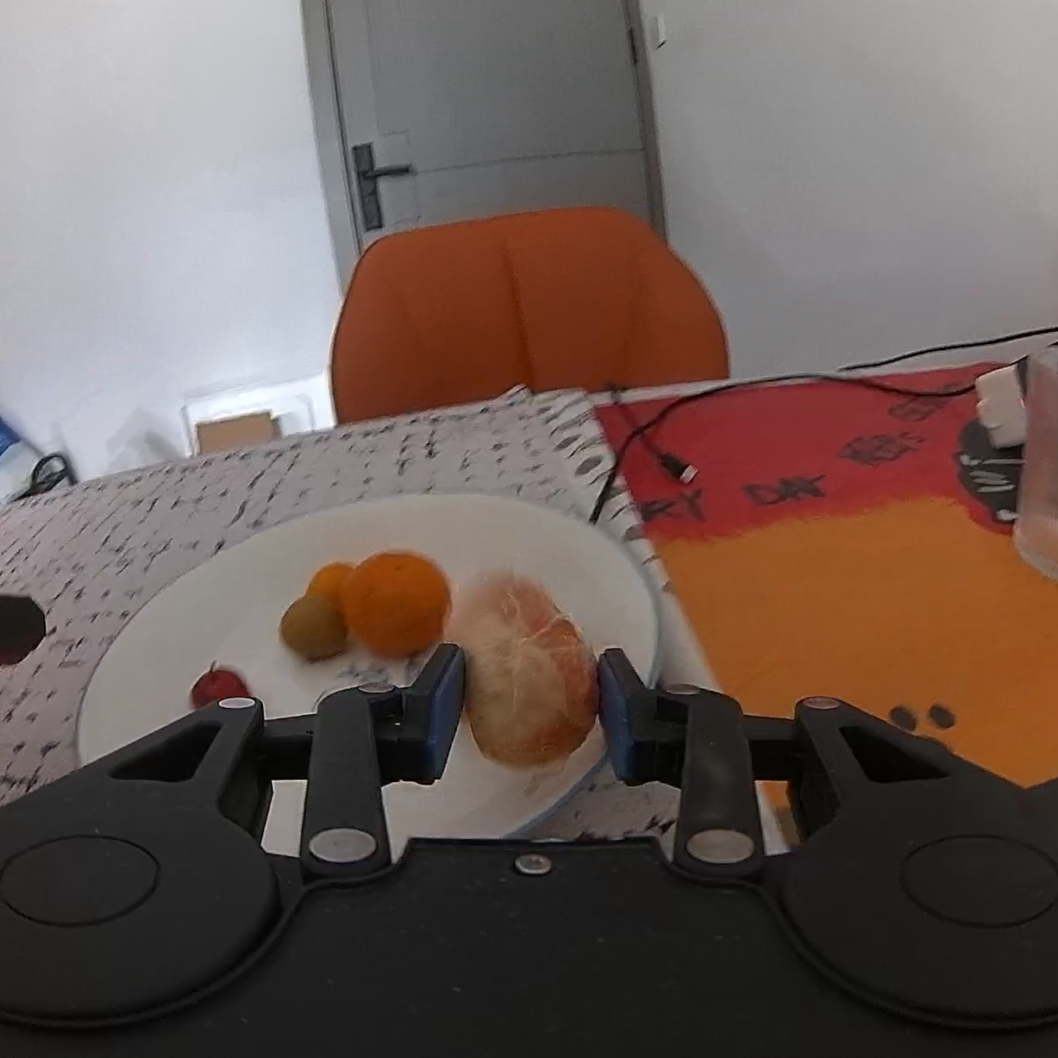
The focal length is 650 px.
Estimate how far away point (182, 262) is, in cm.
148.4
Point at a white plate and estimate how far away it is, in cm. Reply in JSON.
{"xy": [224, 608], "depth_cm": 25.3}
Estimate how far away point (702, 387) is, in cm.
52.1
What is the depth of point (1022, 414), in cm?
33.8
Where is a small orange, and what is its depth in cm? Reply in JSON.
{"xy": [397, 597], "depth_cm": 22.9}
